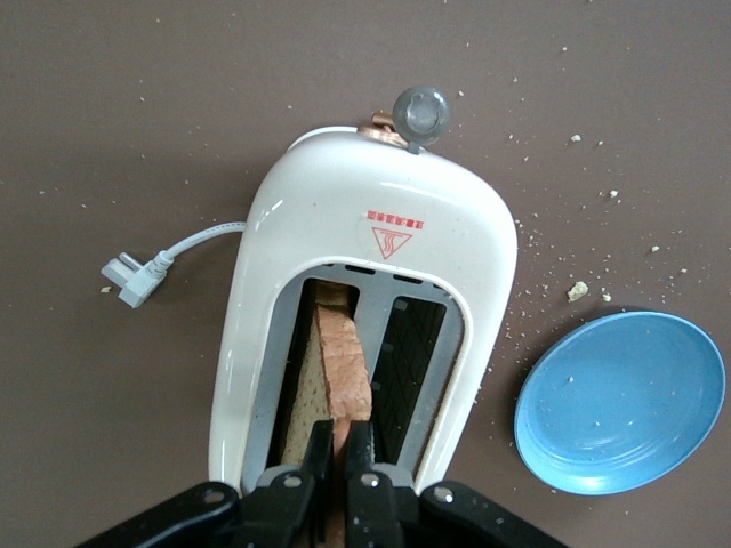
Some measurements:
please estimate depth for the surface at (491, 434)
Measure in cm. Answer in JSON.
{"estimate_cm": 42.9}
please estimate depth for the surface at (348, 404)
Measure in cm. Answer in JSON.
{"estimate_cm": 15.8}
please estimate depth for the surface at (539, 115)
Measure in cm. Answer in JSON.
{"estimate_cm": 33.2}
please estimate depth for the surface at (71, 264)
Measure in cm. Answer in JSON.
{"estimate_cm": 33.8}
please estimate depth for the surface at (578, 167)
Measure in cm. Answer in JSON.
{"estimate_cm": 34.8}
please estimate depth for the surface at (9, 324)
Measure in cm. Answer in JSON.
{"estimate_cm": 35.0}
